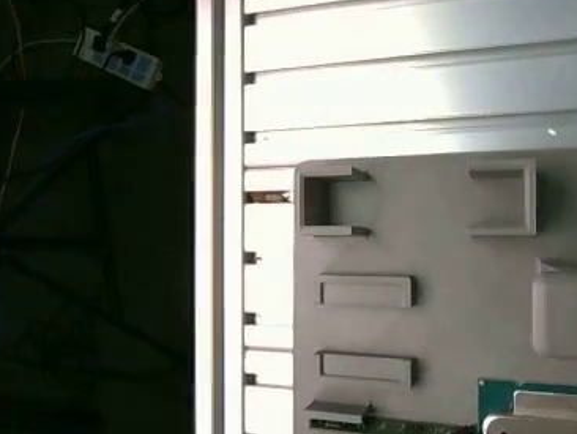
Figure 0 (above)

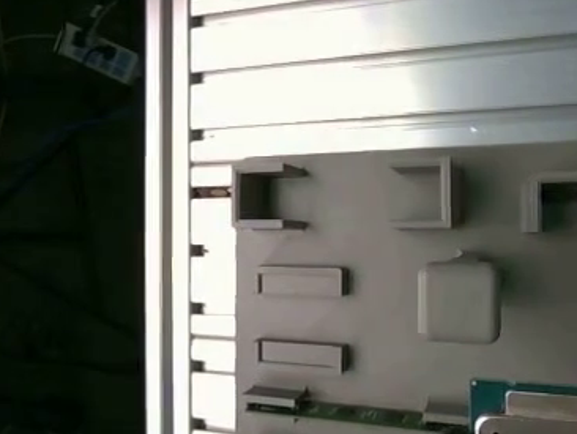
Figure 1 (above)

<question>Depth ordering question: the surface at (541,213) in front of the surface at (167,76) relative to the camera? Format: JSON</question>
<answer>{"result": true}</answer>
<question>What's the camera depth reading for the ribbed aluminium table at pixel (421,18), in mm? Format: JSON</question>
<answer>{"result_mm": 354}</answer>
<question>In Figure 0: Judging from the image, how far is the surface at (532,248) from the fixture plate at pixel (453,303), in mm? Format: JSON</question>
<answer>{"result_mm": 48}</answer>
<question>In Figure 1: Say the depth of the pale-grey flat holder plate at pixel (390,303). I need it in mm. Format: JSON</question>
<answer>{"result_mm": 342}</answer>
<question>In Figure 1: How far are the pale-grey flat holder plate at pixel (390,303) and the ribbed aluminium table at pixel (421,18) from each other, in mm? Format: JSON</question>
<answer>{"result_mm": 160}</answer>
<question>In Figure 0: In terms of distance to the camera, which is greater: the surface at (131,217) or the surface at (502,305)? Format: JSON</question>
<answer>{"result": "surface at (131,217)"}</answer>
